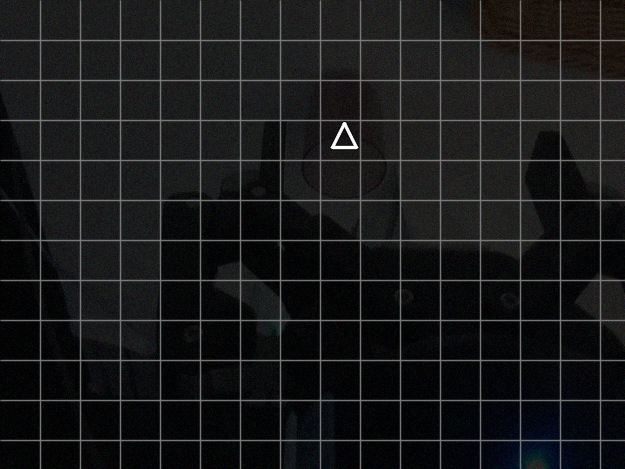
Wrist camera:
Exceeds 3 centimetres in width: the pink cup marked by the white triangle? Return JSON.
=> {"estimate": true}
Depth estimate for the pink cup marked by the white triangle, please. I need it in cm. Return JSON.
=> {"estimate_cm": 55.1}
